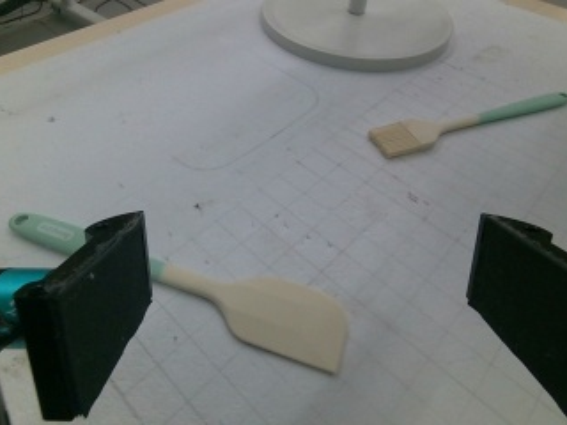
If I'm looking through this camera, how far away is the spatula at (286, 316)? Approximately 20.5 cm.
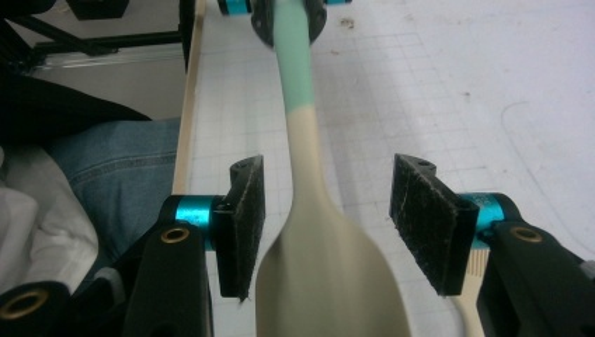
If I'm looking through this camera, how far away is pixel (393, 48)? Approximately 32.5 cm.
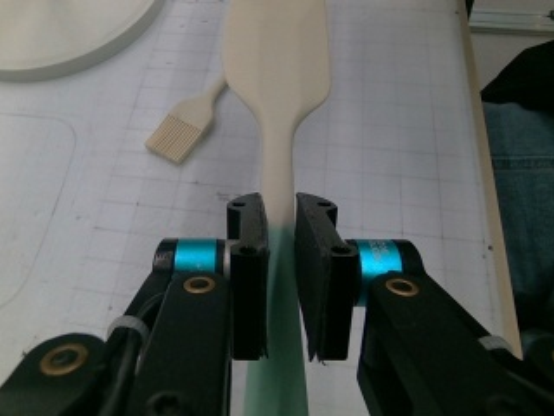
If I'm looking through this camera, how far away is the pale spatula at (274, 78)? Approximately 11.6 cm.
